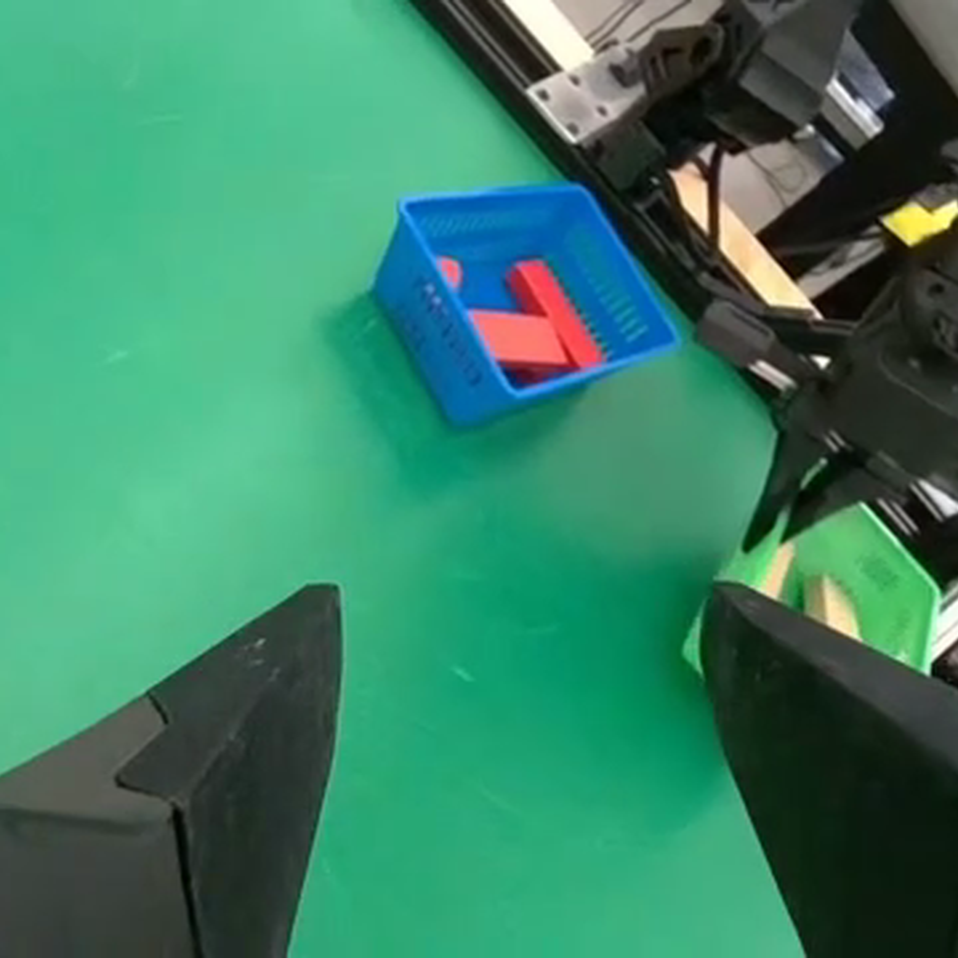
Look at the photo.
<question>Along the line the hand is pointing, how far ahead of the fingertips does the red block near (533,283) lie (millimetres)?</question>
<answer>around 404 mm</answer>
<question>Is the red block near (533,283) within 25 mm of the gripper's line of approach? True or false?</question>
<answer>false</answer>
